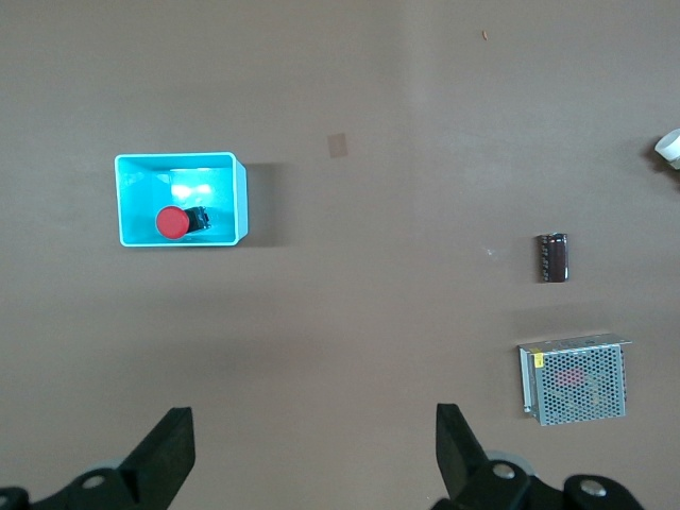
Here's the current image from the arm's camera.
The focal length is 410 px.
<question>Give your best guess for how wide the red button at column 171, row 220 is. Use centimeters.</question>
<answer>3.6 cm</answer>
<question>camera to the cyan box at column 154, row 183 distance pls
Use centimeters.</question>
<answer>54.6 cm</answer>
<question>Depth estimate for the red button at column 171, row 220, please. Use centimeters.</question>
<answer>47.3 cm</answer>
